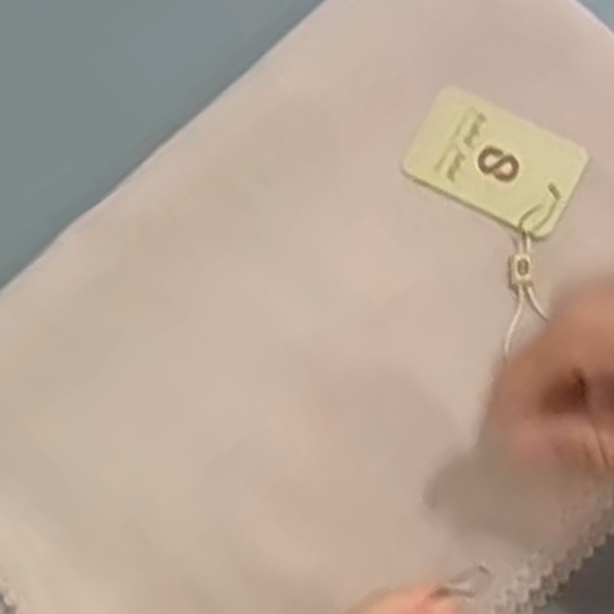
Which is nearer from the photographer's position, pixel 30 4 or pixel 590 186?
pixel 590 186

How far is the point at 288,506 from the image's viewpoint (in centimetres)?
36.3

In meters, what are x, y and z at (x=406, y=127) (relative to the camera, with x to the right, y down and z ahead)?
(0.039, -0.070, 0.388)

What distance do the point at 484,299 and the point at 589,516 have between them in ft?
0.29

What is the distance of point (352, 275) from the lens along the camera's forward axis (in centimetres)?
37.5

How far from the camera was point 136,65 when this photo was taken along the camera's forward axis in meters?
0.49

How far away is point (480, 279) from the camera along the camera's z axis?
373mm

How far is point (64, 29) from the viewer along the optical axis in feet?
1.57

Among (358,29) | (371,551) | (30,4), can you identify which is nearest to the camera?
(371,551)

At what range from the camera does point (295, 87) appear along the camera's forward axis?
387 millimetres

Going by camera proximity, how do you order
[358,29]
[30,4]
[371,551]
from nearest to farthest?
[371,551], [358,29], [30,4]

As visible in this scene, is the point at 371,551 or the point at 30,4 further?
the point at 30,4

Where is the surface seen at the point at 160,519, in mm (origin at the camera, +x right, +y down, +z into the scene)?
(-53, 77, 367)

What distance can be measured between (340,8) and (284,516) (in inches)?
7.65

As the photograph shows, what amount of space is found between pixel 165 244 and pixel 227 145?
44 mm

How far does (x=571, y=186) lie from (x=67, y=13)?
0.813 ft

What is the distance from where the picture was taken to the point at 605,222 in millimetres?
370

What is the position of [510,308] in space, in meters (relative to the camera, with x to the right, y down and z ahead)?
(0.077, 0.000, 0.369)

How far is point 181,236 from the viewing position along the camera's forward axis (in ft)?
1.25

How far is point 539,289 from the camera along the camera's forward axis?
0.37 metres

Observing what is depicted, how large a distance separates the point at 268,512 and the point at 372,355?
6.9 cm
